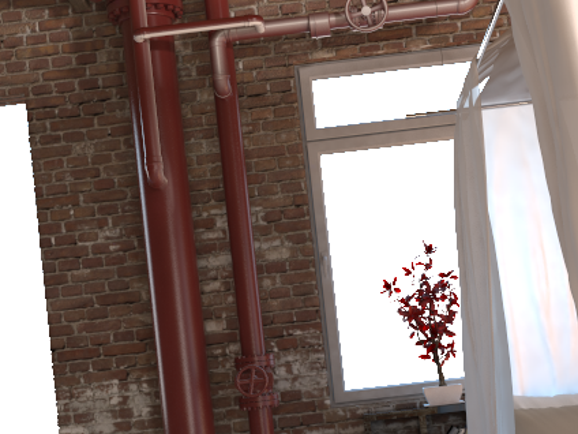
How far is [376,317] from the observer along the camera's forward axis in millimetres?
6254

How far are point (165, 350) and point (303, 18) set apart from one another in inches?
68.9

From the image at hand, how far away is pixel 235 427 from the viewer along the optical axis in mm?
6141

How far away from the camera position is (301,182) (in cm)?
627

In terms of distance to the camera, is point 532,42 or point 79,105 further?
point 79,105

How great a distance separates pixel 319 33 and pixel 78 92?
135 cm

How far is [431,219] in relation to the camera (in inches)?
248

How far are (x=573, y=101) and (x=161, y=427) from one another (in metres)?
3.94

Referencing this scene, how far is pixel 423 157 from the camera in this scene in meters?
6.34

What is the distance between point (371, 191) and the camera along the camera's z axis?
6332 millimetres

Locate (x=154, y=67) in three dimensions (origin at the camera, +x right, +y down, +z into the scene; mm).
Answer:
(-665, -731, 6072)

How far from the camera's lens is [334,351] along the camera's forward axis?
6229mm

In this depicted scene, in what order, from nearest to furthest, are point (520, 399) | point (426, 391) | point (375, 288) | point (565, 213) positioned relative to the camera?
1. point (565, 213)
2. point (520, 399)
3. point (426, 391)
4. point (375, 288)

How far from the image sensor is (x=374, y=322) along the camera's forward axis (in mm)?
6253

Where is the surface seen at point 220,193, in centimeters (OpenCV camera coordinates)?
(-36, -12, 629)

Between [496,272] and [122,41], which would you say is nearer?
[496,272]

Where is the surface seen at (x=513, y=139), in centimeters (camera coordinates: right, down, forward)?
(92, -31, 493)

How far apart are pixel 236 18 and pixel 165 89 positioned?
0.54 metres

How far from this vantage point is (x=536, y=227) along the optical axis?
4.91m

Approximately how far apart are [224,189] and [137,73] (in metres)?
0.70

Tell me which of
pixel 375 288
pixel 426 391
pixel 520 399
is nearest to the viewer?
pixel 520 399

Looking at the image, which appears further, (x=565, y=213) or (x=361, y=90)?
(x=361, y=90)

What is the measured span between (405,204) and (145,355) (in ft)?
5.14
